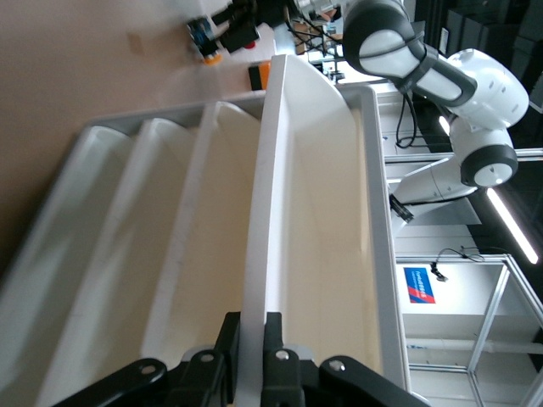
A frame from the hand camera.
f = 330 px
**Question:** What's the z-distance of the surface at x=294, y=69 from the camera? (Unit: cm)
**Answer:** 23.7 cm

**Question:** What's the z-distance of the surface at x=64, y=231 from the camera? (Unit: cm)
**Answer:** 28.6 cm

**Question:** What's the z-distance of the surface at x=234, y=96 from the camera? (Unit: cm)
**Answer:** 82.2 cm

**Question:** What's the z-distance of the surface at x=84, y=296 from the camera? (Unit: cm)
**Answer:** 23.4 cm

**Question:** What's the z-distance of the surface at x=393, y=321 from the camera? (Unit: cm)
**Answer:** 18.0 cm

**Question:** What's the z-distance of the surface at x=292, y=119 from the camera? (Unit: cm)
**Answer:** 24.8 cm

